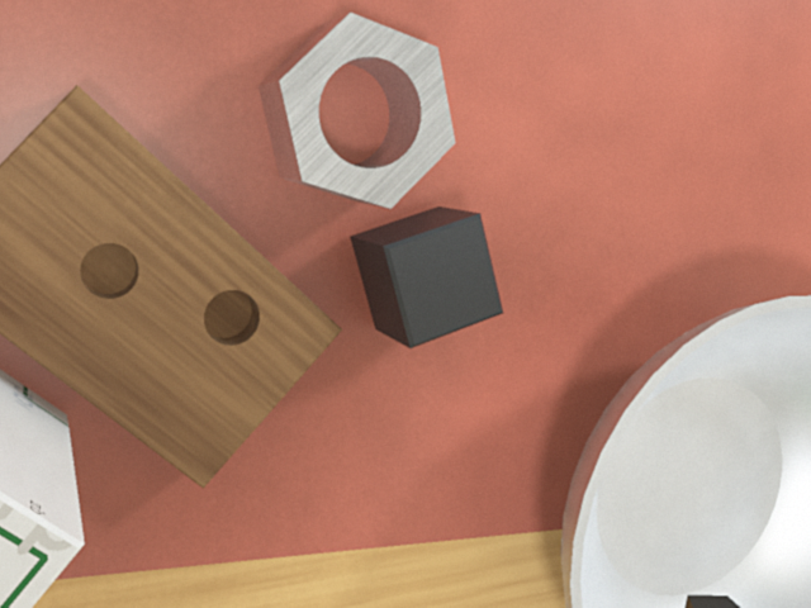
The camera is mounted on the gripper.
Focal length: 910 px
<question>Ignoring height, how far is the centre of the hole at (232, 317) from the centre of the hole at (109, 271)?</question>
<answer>2.9 centimeters</answer>
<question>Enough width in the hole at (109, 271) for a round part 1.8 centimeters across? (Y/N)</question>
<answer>N</answer>
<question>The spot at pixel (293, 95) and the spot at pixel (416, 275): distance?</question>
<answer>4.9 centimeters</answer>
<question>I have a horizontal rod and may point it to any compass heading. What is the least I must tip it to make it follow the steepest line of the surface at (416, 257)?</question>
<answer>0°</answer>
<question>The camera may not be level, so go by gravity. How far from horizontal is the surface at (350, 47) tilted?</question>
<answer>0°</answer>
